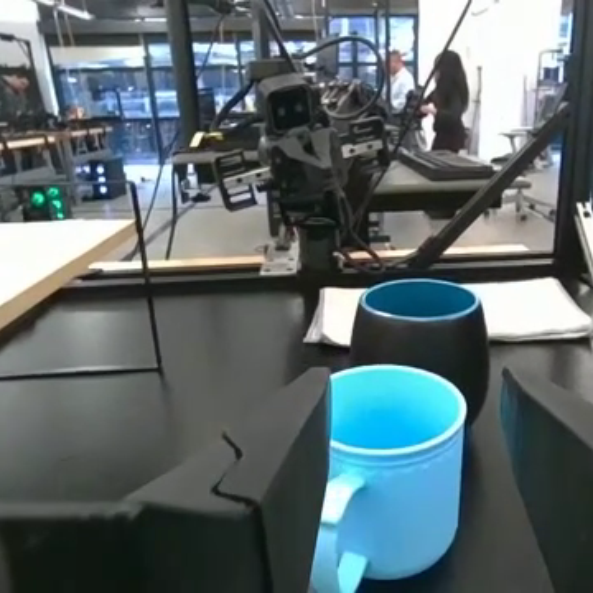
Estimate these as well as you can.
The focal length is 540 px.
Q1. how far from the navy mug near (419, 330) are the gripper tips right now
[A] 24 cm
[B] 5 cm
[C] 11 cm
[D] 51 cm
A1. [A]

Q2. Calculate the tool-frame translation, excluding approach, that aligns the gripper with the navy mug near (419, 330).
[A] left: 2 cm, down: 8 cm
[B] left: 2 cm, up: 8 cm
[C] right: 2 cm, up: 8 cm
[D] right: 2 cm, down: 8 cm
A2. [D]

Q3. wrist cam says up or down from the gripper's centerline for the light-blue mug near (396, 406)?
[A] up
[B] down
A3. [B]

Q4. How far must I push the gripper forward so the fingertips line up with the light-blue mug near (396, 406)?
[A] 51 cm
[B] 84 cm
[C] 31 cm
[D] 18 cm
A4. [D]

